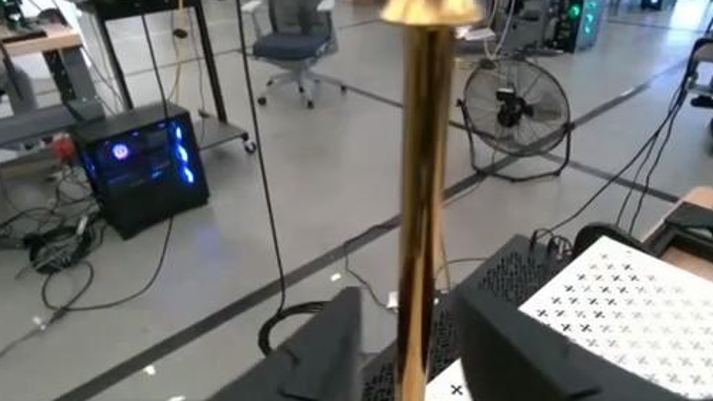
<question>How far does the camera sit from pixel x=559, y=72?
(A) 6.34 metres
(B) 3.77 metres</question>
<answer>(B)</answer>
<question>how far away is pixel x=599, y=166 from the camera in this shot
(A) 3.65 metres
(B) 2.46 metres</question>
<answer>(B)</answer>
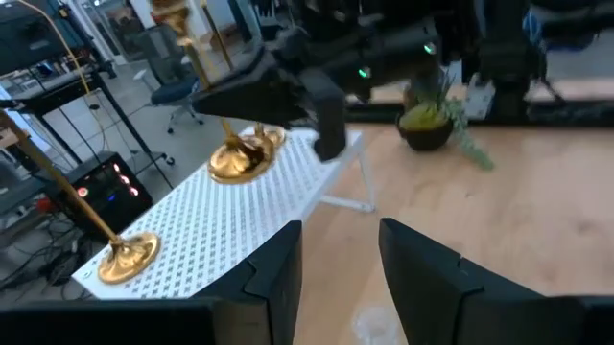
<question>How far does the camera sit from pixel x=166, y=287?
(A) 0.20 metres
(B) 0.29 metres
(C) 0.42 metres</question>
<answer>(B)</answer>
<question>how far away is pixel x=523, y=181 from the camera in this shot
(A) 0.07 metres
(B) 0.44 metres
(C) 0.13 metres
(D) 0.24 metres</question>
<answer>(B)</answer>
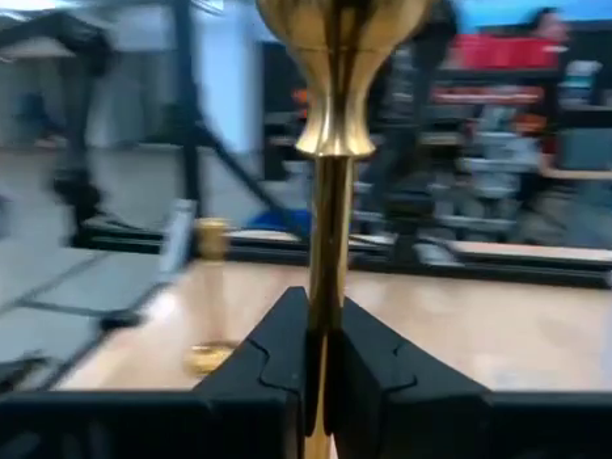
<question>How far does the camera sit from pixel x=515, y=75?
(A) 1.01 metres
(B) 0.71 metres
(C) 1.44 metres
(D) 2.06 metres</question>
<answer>(D)</answer>
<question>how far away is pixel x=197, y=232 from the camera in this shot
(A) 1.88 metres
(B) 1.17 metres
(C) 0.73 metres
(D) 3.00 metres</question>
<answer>(C)</answer>
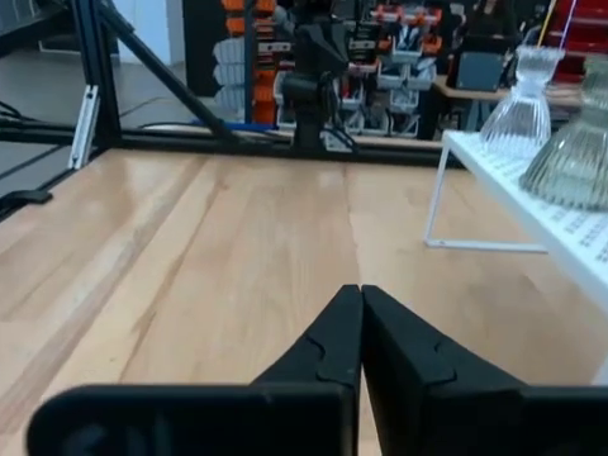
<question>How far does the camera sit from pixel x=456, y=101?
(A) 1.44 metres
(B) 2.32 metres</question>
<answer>(B)</answer>
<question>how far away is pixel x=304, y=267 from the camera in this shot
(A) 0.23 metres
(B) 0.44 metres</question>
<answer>(B)</answer>
